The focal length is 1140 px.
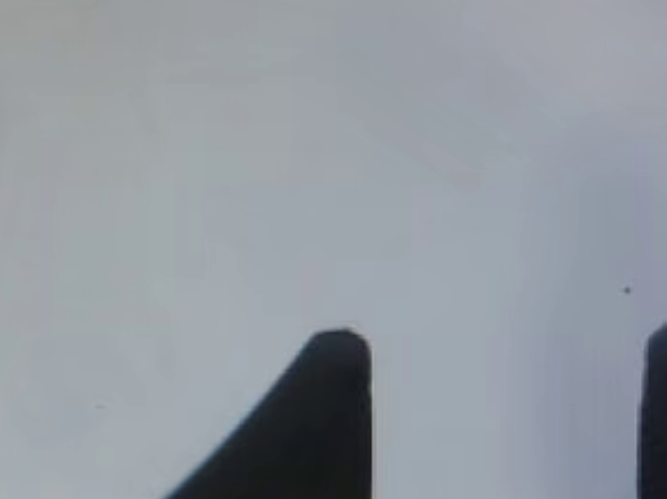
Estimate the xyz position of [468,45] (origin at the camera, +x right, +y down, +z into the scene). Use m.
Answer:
(0.039, -0.059, 0.327)

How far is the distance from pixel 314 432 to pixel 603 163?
254 mm

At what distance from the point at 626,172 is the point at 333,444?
10.07 inches

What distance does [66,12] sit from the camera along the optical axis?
0.325 m

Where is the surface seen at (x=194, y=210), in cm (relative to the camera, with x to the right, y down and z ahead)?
(-4.0, -1.2, 33.7)

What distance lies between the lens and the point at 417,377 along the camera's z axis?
35.0 cm

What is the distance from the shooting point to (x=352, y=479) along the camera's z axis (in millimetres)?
109

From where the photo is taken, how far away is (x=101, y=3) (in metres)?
0.324

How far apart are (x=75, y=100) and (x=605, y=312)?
167mm

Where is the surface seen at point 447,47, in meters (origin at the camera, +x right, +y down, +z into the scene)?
(0.033, -0.058, 0.327)

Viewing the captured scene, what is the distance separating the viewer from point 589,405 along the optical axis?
35.2 centimetres

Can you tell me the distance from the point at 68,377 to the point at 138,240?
0.145 feet

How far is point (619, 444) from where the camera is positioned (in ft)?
1.166

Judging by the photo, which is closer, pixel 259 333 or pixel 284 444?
pixel 284 444

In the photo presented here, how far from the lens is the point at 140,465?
0.354 metres

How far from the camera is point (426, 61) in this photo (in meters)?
0.328

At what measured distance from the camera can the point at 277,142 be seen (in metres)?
0.333

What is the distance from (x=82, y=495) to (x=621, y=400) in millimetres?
161

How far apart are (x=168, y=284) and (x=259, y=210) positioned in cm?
3.3

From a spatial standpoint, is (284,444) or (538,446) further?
(538,446)
